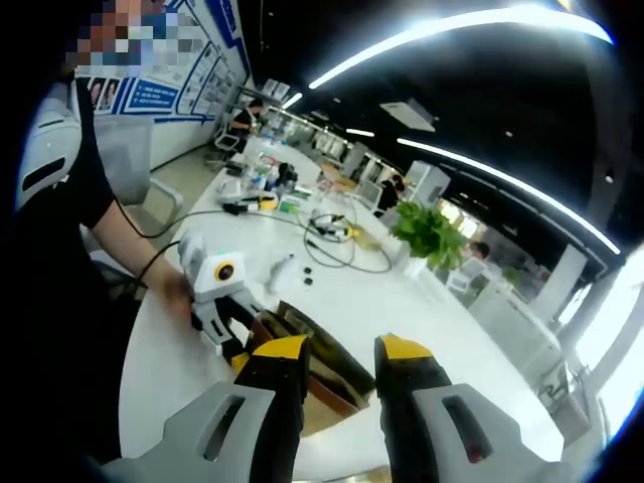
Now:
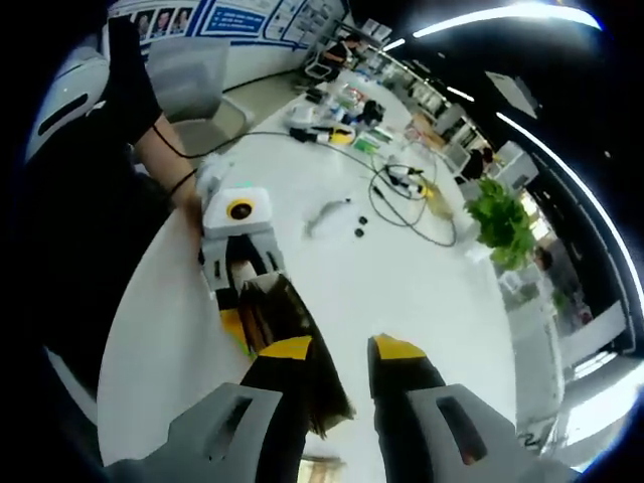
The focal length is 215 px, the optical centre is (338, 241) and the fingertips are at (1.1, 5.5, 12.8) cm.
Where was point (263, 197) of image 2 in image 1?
[239, 259]
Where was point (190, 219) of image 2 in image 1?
[170, 294]
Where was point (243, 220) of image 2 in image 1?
[227, 281]
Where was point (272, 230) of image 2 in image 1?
[246, 289]
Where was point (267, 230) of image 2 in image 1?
[242, 289]
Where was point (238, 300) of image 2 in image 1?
[244, 348]
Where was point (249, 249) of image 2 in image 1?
[234, 306]
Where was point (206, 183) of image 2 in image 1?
[190, 255]
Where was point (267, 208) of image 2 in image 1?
[242, 269]
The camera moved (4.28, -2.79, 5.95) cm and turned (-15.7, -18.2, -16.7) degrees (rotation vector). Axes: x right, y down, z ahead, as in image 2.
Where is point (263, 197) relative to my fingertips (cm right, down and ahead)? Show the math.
Same point in image 1: (239, 259)
Lens distortion: too large to triangulate
Depth ≈ 19.9 cm
Right of the camera ≈ -7.5 cm
Down from the camera ≈ -4.3 cm
From the fingertips = (right, down, depth) − fingertips = (-7.5, -4.3, 19.9) − (1.1, 5.5, 12.8) = (-8.6, -9.8, 7.1) cm
Would the fingertips close on that exact spot? no
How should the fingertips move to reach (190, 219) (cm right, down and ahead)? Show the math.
Same point in image 1: (170, 294)
Lens distortion: too large to triangulate
Depth ≈ 24.9 cm
Right of the camera ≈ -21.0 cm
Down from the camera ≈ -3.0 cm
From the fingertips = (right, down, depth) − fingertips = (-21.0, -3.0, 24.9) − (1.1, 5.5, 12.8) = (-22.1, -8.5, 12.1) cm
Would the fingertips close on that exact spot? no
